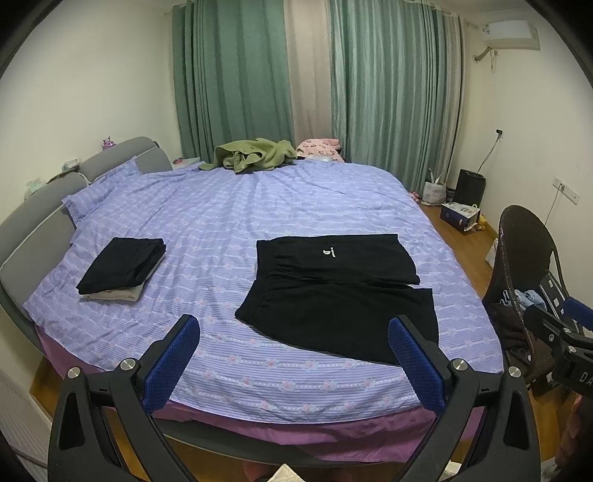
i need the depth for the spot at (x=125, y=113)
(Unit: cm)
139.7

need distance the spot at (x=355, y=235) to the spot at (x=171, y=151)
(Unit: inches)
101.0

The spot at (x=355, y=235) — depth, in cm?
83.9

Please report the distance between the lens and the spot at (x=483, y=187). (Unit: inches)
74.0

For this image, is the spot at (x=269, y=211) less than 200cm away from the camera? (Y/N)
Y

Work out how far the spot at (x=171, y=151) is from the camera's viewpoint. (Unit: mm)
2318

